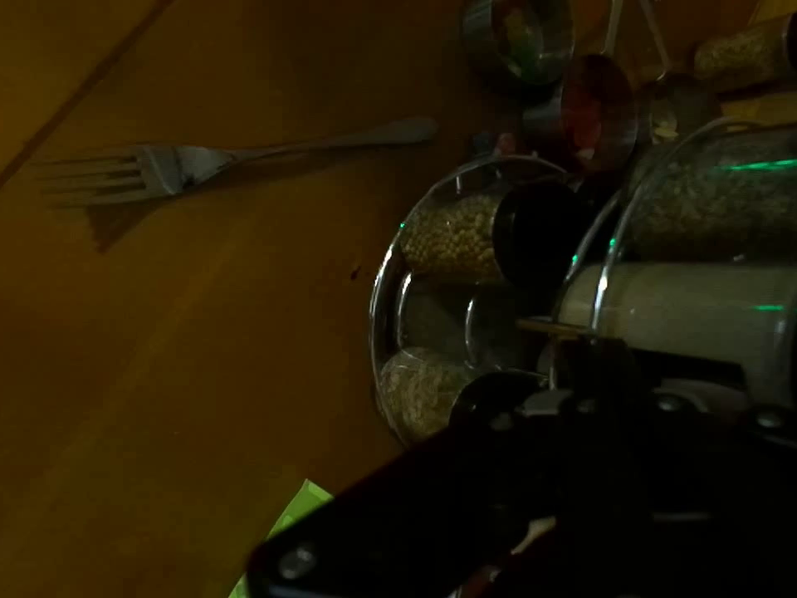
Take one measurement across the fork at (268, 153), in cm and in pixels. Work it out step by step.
Actual size ≈ 17.7 cm
Endpoints: (50, 185), (436, 130)
Size in the image = √((436 - 50)² + (185 - 130)²) = 390 px
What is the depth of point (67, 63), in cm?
23.0
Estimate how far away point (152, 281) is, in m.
0.255
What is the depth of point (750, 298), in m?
0.160
